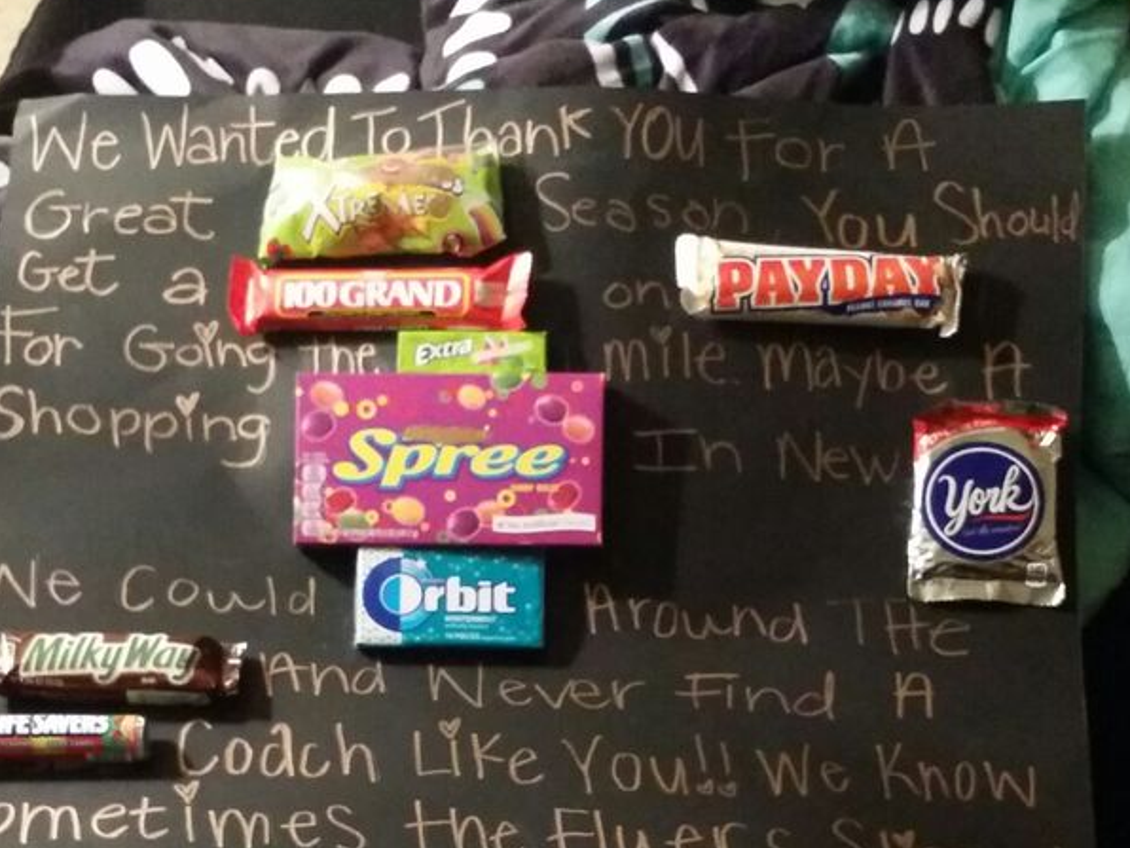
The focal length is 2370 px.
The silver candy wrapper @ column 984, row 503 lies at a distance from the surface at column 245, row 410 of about thirty-seven centimetres.
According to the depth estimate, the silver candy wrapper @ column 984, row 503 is one hundred seventeen centimetres from the camera.
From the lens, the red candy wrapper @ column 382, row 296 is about one hundred twenty centimetres away.
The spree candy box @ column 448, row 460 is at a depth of one hundred sixteen centimetres.
